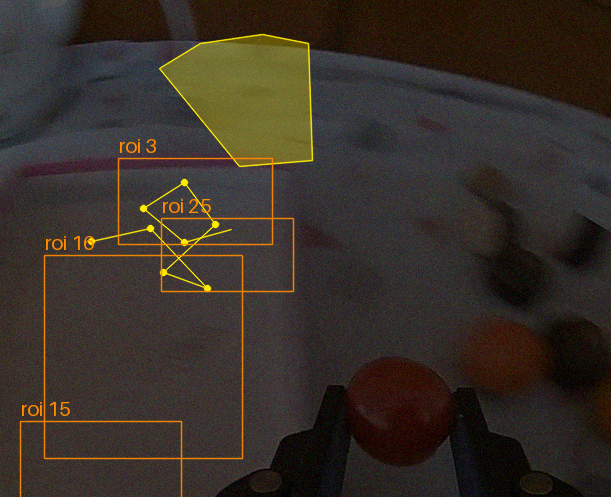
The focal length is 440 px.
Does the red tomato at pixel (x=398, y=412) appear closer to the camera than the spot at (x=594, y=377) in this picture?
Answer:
yes
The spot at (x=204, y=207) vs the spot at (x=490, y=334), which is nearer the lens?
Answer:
the spot at (x=490, y=334)
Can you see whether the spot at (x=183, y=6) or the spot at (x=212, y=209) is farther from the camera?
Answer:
the spot at (x=183, y=6)
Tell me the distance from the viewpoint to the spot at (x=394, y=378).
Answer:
109 mm
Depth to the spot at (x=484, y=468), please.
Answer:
72 mm
